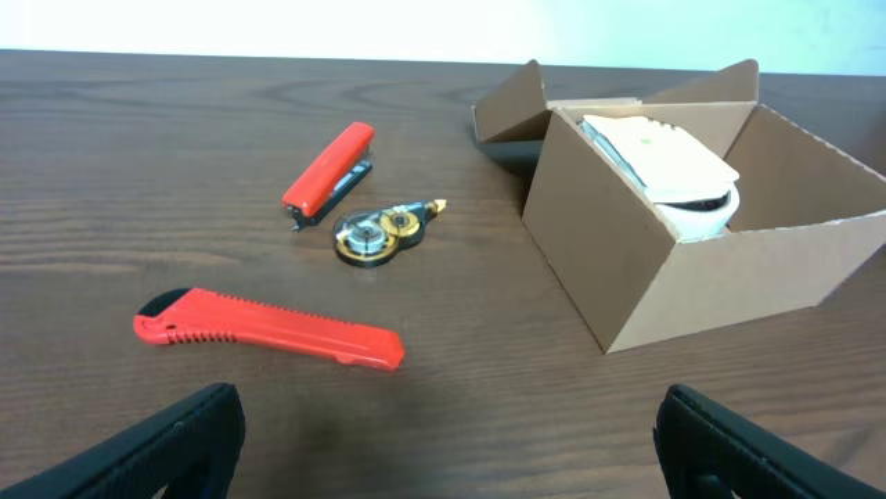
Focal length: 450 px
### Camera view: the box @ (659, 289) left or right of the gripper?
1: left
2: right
2

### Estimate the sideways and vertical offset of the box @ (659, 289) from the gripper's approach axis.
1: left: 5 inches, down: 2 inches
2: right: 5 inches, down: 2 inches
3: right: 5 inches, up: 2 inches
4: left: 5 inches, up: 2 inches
2

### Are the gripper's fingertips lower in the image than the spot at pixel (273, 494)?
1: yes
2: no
2

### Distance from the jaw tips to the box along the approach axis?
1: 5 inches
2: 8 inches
1

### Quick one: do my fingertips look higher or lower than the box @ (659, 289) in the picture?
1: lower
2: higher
1

